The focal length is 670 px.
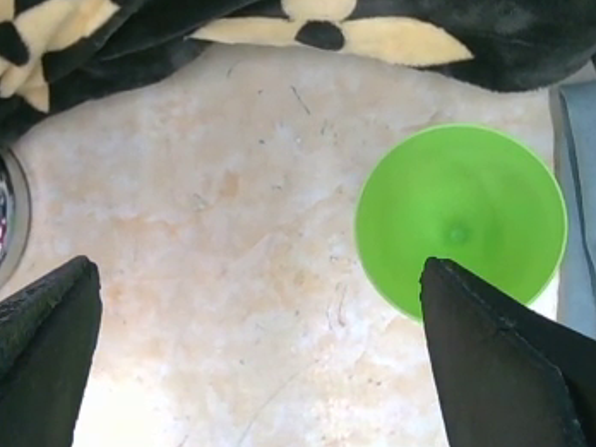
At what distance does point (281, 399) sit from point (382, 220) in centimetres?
21.2

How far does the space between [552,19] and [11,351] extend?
0.327 metres

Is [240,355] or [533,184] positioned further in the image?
[240,355]

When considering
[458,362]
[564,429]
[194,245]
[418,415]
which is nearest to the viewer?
[564,429]

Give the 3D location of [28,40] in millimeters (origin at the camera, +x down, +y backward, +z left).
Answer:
(-106, -378, 157)

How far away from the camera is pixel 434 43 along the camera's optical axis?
0.377 meters

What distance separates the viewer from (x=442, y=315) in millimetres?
136

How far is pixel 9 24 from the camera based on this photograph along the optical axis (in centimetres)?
37.2

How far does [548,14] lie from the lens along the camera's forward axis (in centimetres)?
34.2

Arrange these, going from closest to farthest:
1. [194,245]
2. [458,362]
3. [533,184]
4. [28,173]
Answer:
[458,362] < [533,184] < [194,245] < [28,173]

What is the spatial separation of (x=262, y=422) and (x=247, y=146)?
186mm

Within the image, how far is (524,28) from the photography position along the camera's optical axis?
13.96 inches

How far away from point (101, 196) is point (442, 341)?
0.394 metres

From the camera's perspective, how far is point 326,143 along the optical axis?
45.4 centimetres

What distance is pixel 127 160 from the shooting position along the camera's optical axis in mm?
485

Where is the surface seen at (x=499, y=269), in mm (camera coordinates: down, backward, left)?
(18, -276, -81)

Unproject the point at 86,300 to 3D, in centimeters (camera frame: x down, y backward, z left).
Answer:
(1.6, -14.0, 4.4)

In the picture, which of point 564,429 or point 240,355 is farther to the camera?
point 240,355

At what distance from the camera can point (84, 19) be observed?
37.3 centimetres

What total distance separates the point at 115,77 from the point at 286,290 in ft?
0.588

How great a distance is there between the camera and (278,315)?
454 mm

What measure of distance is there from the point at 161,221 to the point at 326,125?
0.135 meters

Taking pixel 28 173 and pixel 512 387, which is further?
pixel 28 173
